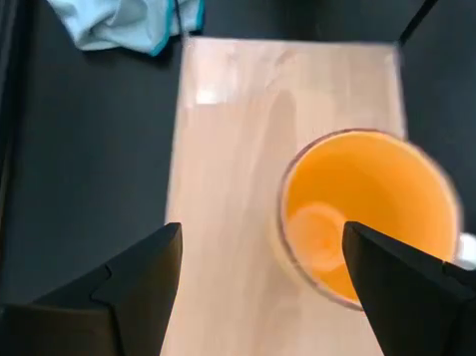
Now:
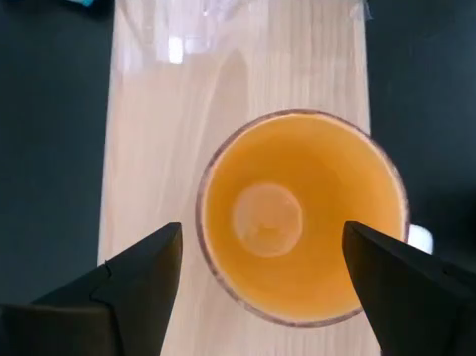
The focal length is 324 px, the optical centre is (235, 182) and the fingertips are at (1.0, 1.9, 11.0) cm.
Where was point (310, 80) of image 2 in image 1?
[352, 118]
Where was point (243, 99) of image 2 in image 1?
[292, 132]
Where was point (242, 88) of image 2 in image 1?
[291, 123]
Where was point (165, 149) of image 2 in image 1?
[224, 173]
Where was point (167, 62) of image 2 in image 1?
[225, 100]
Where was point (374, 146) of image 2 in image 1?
[425, 158]
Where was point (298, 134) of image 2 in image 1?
[354, 153]
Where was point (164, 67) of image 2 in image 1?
[223, 105]
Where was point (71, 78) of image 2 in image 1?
[138, 115]
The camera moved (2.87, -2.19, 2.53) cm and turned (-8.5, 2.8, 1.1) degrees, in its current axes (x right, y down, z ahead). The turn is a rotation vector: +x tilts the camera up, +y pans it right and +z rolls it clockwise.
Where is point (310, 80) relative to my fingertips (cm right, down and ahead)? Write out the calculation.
Match in image 1: (352, 118)
Lens distortion: small
Without the rotation = (352, 118) rotated by (8.5, -2.8, -1.1) degrees = (337, 65)
Disparity in x = 337 - 310 = 27 px
Pixels from centre = 337 - 235 = 102 px
Depth = (focal length * move right - pixels from centre * move ahead) / disparity = (324 * 2.87 - 102 * 2.53) / 27 = (929.88 - 258.06) / 27 = 671.82 / 27 = 24.9 cm
Right of the camera = (x - centre x) * depth / focal length = (310 - 235) * 24.9 / 324 = 5.8 cm
Down from the camera = (y - centre y) * depth / focal length = (80 - 182) * 24.9 / 324 = -7.8 cm
From the fingertips = (right, down, depth) - fingertips = (5.8, -7.8, 24.9) - (1.0, 1.9, 11.0) = (4.8, -9.7, 13.9) cm
If I closed now, would that point be between the fingertips? no
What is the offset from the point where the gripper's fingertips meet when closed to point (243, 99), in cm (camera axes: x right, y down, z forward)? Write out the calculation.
Match in image 1: (292, 132)
Lens distortion: small
Without the rotation = (292, 132) rotated by (8.5, -2.8, -1.1) degrees = (276, 81)
Disparity in x = 276 - 243 = 33 px
Pixels from centre = 276 - 235 = 41 px
Depth = (focal length * move right - pixels from centre * move ahead) / disparity = (324 * 2.87 - 41 * 2.53) / 33 = (929.88 - 103.73) / 33 = 826.15 / 33 = 25.0 cm
Right of the camera = (x - centre x) * depth / focal length = (243 - 235) * 25.0 / 324 = 0.6 cm
Down from the camera = (y - centre y) * depth / focal length = (99 - 182) * 25.0 / 324 = -6.4 cm
From the fingertips = (right, down, depth) - fingertips = (0.6, -6.4, 25.0) - (1.0, 1.9, 11.0) = (-0.4, -8.3, 14.0) cm
If I closed now, would that point be between the fingertips? no
